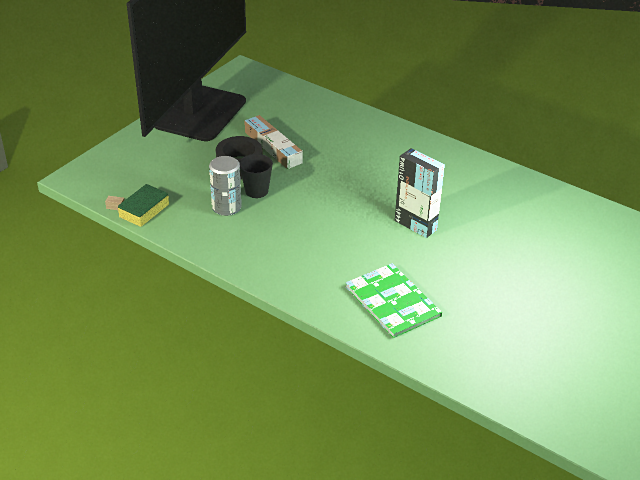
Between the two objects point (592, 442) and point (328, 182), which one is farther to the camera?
point (328, 182)

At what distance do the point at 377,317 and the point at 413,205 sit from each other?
0.301m

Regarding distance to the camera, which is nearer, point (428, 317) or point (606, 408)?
point (606, 408)

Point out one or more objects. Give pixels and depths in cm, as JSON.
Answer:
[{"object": "cup", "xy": [256, 174], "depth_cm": 223.5}, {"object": "sponge", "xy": [143, 205], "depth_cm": 221.2}]

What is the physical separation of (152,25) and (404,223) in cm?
70.1

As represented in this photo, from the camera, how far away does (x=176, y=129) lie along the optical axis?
97.74 inches

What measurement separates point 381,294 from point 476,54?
2413mm

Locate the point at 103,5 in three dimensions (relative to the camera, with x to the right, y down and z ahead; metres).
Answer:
(-0.966, -1.046, 4.500)

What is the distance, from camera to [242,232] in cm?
219.8

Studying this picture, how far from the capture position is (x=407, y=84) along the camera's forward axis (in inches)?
158.41

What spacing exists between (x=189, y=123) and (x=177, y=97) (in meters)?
0.114

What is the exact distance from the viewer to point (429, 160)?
6.919 ft

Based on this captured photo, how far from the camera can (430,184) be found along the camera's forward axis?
2101mm

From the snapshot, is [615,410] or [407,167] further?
[407,167]

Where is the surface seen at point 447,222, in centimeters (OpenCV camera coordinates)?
(28.3, -3.9, 223.5)

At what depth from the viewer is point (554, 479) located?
2.564m

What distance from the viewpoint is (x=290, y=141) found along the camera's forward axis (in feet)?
7.885

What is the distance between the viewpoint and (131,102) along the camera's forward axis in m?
3.890
